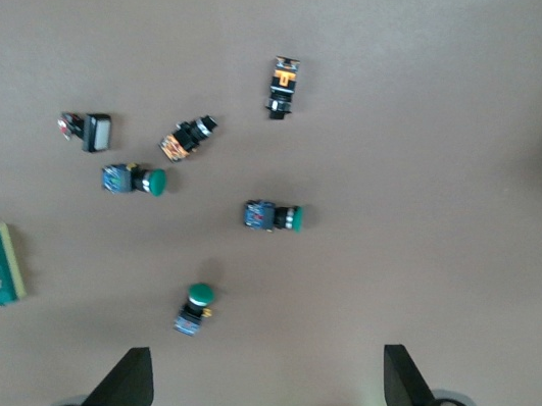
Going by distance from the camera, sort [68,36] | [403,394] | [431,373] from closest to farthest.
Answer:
[403,394] → [68,36] → [431,373]

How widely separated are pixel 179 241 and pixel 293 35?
0.330 m

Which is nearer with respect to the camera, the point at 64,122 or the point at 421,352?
the point at 64,122

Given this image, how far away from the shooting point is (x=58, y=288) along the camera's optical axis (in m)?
0.638

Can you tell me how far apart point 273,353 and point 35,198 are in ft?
1.421

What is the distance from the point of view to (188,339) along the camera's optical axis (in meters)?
0.648

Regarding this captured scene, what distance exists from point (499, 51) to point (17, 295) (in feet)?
2.534

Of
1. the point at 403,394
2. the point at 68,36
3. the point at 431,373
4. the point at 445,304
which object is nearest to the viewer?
the point at 403,394

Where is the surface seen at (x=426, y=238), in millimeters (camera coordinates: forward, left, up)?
(564, -227, -51)

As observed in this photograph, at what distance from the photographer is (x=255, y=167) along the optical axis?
55.4cm

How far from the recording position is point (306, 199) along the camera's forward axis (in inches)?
22.10

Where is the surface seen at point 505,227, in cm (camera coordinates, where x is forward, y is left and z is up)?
(54.9, -34.0, -3.6)

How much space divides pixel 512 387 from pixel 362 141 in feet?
1.612

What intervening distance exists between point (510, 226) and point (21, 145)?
705 millimetres

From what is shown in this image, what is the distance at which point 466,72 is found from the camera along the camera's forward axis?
0.493 meters

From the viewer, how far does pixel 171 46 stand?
0.516 m

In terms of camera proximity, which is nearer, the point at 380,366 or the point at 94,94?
the point at 94,94

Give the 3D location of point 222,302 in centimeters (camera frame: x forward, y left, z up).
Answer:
(62.2, 7.6, -15.6)

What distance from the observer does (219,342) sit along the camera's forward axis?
645mm

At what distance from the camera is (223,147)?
1.802 feet

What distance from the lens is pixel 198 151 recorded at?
0.553m

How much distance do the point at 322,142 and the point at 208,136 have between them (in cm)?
15.1

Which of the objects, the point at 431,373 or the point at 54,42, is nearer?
the point at 54,42
